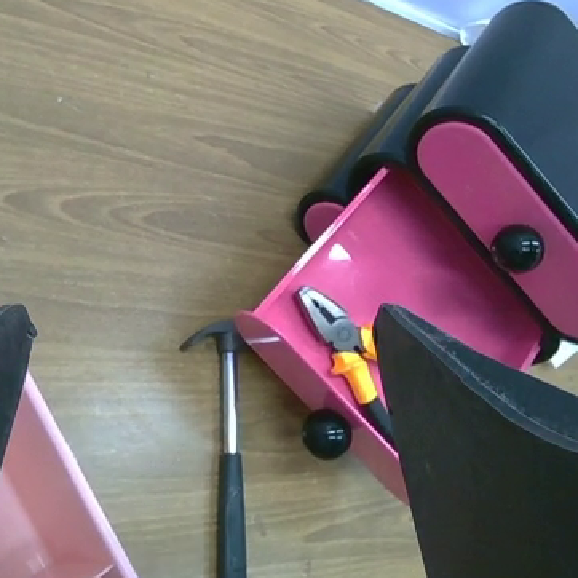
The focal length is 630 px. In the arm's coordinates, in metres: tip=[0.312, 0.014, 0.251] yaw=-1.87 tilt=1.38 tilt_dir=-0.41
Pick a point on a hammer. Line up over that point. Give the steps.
Hammer: at (232, 559)
Where the gripper would land: (27, 426)
Error right in the picture ~ 0.146 m
Error up in the picture ~ -0.051 m
Picture right, in the arm's axes = (cos(yaw), sin(yaw)) = (cos(-1.87), sin(-1.87)) = (-0.295, -0.956)
Picture up, in the arm's axes = (-sin(yaw), cos(yaw)) = (0.956, -0.295)
Move = error right * picture right + error up * picture up = 0.146 * (-0.295, -0.956) + (-0.051) * (0.956, -0.295) = (-0.092, -0.125) m
Target = tip + move = (0.312, 0.014) + (-0.092, -0.125) = (0.220, -0.111) m
Distance to move = sqrt((-0.092)**2 + (-0.125)**2) = 0.155 m
Already lined up (within 0.02 m)? 0.155 >= 0.02, so no
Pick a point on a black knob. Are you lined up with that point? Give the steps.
Black knob: at (516, 248)
Where the gripper would land: (27, 426)
Error right in the picture ~ 0.255 m
Error up in the picture ~ 0.115 m
Picture right, in the arm's axes = (cos(yaw), sin(yaw)) = (cos(-1.87), sin(-1.87)) = (-0.295, -0.956)
Picture up, in the arm's axes = (-sin(yaw), cos(yaw)) = (0.956, -0.295)
Move = error right * picture right + error up * picture up = 0.255 * (-0.295, -0.956) + 0.115 * (0.956, -0.295) = (0.035, -0.278) m
Target = tip + move = (0.312, 0.014) + (0.035, -0.278) = (0.347, -0.264) m
Distance to move = sqrt(0.035**2 + (-0.278)**2) = 0.280 m
Lined up (within 0.02 m)? 0.280 >= 0.02, so no
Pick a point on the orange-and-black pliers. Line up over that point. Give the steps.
Orange-and-black pliers: at (353, 344)
Where the gripper would land: (27, 426)
Error right in the picture ~ 0.203 m
Error up in the picture ~ 0.073 m
Picture right, in the arm's axes = (cos(yaw), sin(yaw)) = (cos(-1.87), sin(-1.87)) = (-0.295, -0.956)
Picture up, in the arm's axes = (-sin(yaw), cos(yaw)) = (0.956, -0.295)
Move = error right * picture right + error up * picture up = 0.203 * (-0.295, -0.956) + 0.073 * (0.956, -0.295) = (0.010, -0.216) m
Target = tip + move = (0.312, 0.014) + (0.010, -0.216) = (0.322, -0.202) m
Distance to move = sqrt(0.010**2 + (-0.216)**2) = 0.216 m
Already lined up (within 0.02 m)? 0.216 >= 0.02, so no
